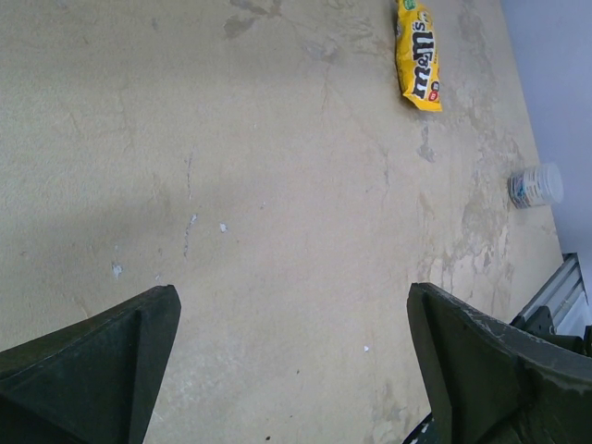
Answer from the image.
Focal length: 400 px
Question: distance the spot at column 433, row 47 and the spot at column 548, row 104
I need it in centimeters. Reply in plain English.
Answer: 37.1cm or so.

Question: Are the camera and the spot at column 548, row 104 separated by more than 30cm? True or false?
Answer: True

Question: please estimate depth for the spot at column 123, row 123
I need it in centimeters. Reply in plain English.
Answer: It's roughly 23.6cm from the lens.

